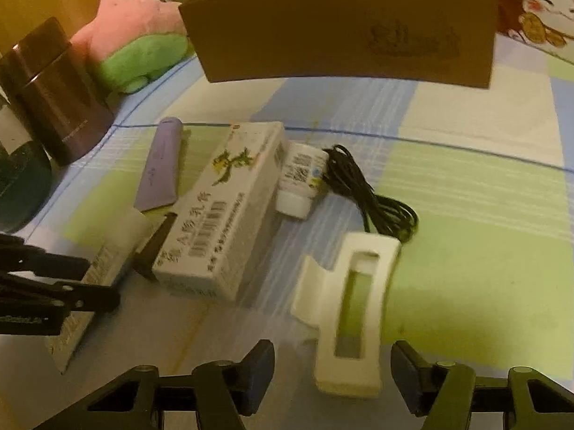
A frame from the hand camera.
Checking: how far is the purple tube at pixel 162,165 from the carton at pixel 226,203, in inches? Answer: That's roughly 6in.
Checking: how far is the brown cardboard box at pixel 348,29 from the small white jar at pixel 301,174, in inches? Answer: That's roughly 8in.
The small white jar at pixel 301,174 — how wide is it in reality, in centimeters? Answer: Something like 3cm.
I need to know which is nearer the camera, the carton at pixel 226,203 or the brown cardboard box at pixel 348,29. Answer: The carton, it seems.
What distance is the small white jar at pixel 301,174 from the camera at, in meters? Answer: Around 0.22m.
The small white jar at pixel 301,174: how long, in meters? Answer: I make the small white jar at pixel 301,174 about 0.05m.
